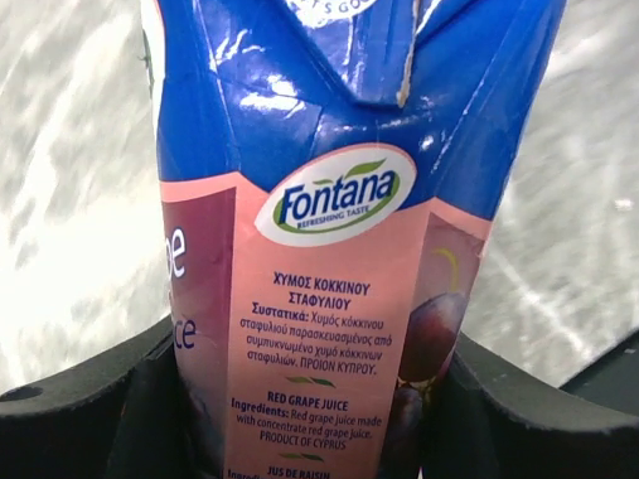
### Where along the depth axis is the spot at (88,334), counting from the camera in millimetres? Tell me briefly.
Close to 258mm.

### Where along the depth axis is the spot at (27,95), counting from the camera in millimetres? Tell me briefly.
Close to 257mm.

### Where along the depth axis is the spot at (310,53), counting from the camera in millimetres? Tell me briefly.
Close to 68mm.

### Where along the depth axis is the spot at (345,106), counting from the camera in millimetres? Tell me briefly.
Close to 70mm.

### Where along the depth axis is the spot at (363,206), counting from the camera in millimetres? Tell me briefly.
Close to 74mm.

